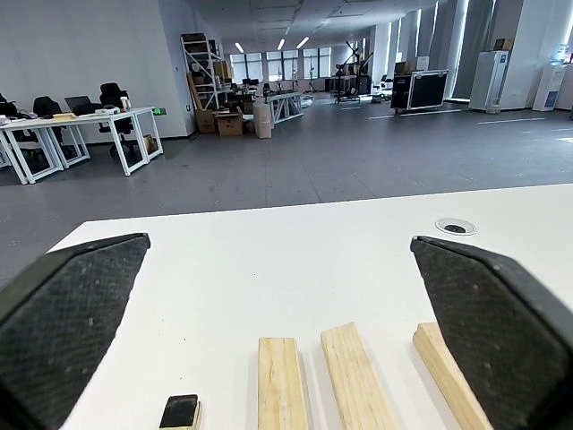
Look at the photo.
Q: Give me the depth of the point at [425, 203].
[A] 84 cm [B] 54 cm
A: B
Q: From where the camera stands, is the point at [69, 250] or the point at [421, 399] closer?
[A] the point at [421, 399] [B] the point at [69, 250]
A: B
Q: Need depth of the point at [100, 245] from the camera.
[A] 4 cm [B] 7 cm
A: B
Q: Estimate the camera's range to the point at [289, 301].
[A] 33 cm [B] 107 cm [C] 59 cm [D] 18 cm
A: A
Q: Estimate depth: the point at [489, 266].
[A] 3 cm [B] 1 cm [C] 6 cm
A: C
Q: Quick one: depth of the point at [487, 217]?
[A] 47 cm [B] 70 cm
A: A
